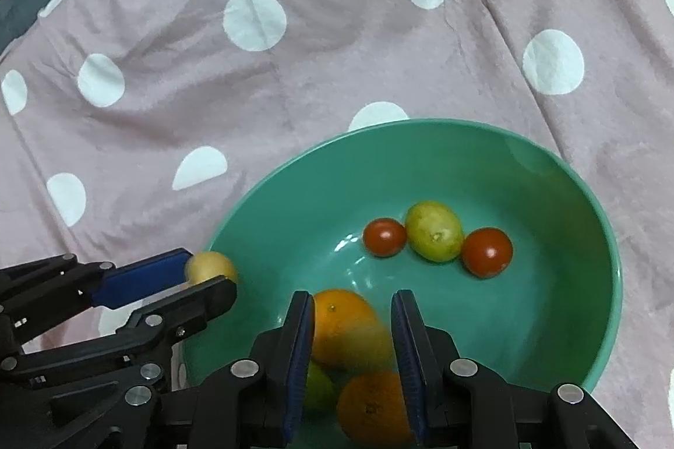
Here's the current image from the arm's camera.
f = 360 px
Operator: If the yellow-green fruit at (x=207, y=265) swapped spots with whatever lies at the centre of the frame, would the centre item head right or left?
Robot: left
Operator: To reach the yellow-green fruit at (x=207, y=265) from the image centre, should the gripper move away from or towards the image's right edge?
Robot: away from
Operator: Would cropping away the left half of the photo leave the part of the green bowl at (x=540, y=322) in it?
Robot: yes
